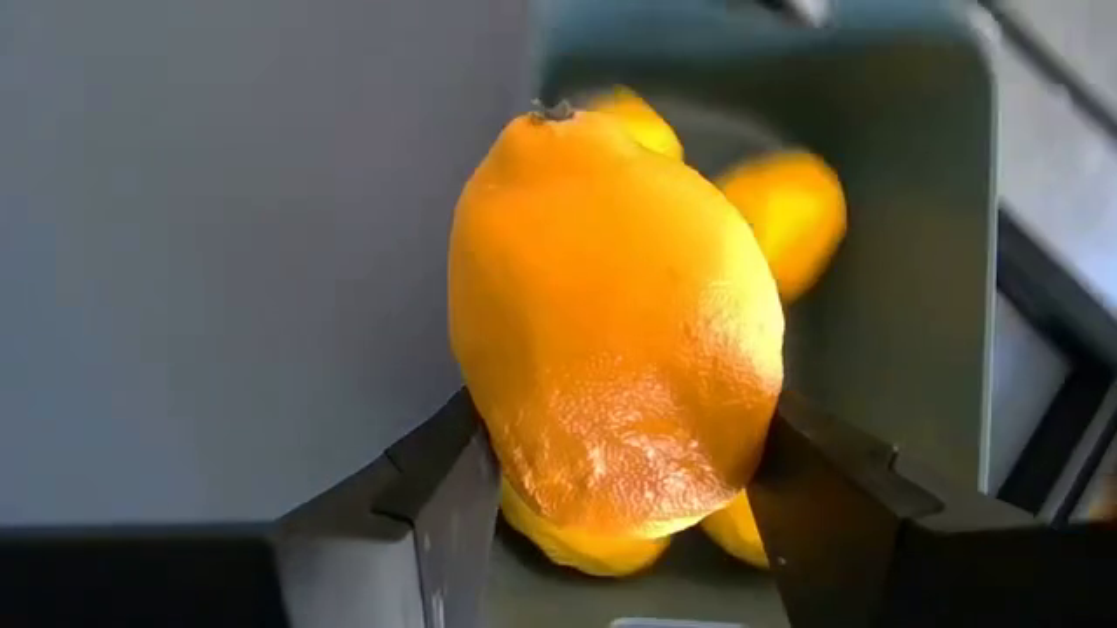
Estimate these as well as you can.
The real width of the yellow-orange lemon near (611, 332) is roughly 4.8 cm.
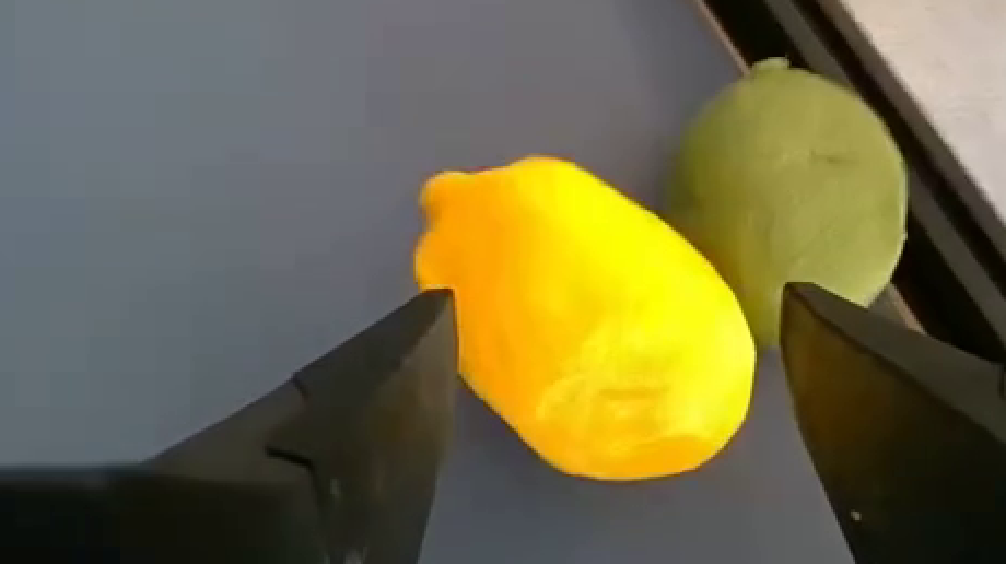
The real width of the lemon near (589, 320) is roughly 4.5 cm.
